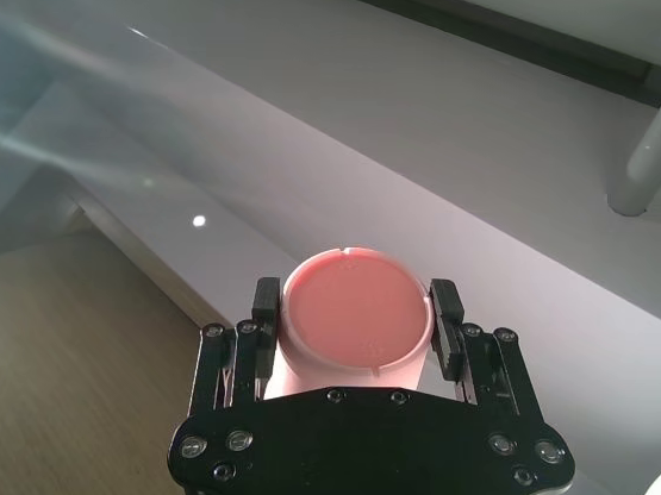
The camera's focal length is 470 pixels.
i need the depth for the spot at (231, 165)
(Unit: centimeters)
roughly 114.1 cm
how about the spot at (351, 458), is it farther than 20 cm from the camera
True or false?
false
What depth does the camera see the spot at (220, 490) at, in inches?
roughly 3.7 in
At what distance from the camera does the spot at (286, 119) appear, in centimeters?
roughly 81.9 cm
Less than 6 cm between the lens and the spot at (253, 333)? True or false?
false
